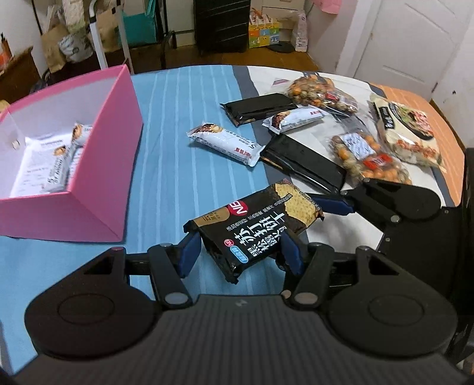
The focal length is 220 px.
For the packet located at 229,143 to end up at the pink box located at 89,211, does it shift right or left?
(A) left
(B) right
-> A
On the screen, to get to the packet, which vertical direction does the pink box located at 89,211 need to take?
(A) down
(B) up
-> B
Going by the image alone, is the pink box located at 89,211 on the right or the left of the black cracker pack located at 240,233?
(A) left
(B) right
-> A
